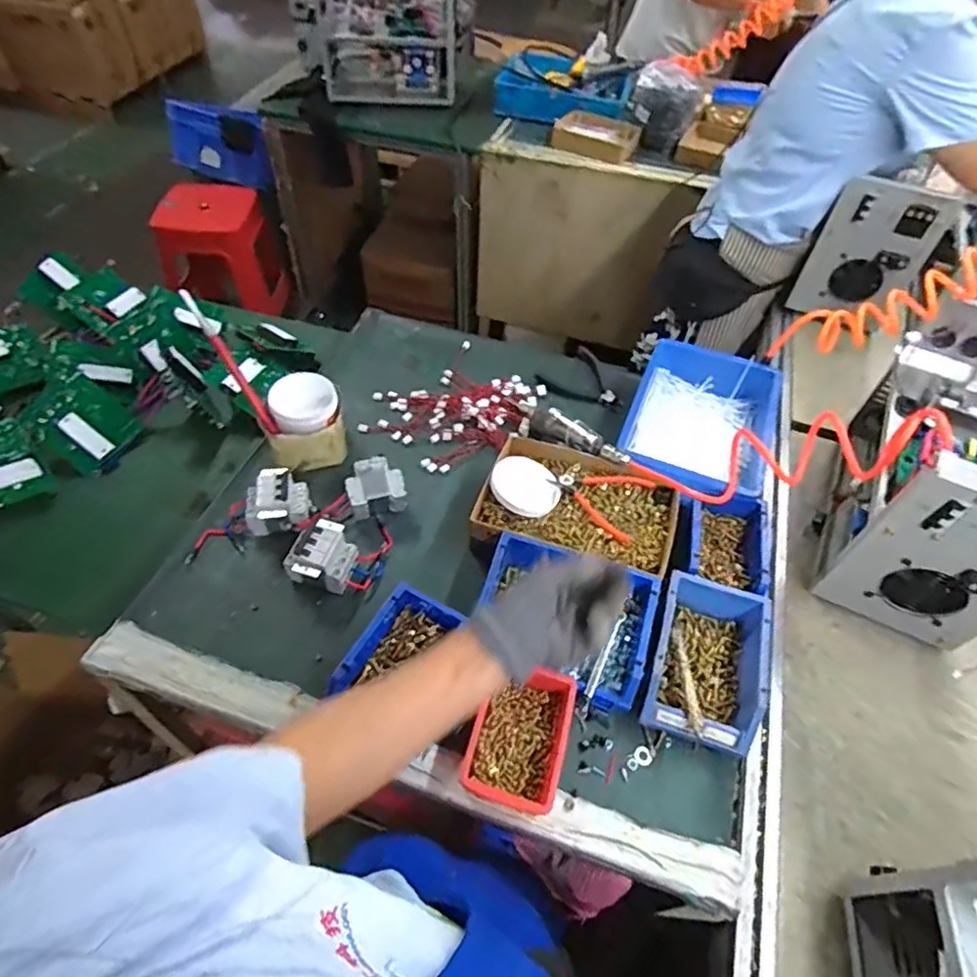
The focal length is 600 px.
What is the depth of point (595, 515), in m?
0.843
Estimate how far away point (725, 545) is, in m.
0.782
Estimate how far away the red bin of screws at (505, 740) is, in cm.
65.6
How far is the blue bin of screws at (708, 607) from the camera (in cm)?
70.1
